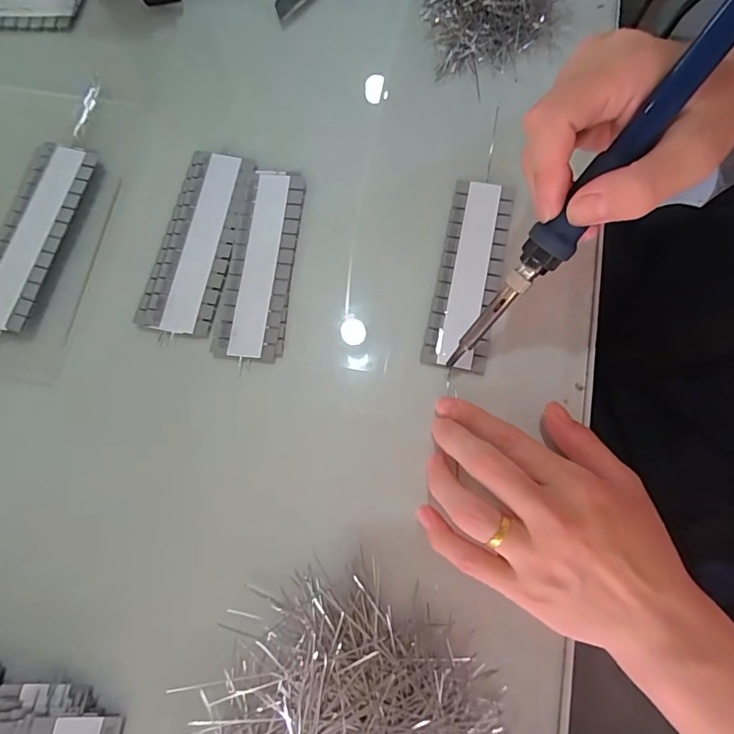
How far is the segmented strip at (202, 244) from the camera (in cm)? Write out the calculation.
Edge pixels: (227, 154), (168, 333)
Real size ≈ 12.1 cm
Apparent size = sqrt((227 - 168)^2 + (333 - 154)^2) = 188 px
Focal length ≈ 450 px
Distance from the camera = focal length * real size / apparent size = 450 * 12.1 / 188 = 29.0 cm
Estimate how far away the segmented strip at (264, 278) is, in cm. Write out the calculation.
Edge pixels: (273, 171), (246, 361)
Real size ≈ 12.1 cm
Apparent size = sqrt((273 - 246)^2 + (361 - 171)^2) = 192 px
Distance from the camera = focal length * real size / apparent size = 450 * 12.1 / 192 = 28.4 cm
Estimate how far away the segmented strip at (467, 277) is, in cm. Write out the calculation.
Edge pixels: (493, 184), (456, 368)
Real size ≈ 11.7 cm
Apparent size = sqrt((493 - 456)^2 + (368 - 184)^2) = 188 px
Distance from the camera = focal length * real size / apparent size = 450 * 11.7 / 188 = 28.0 cm
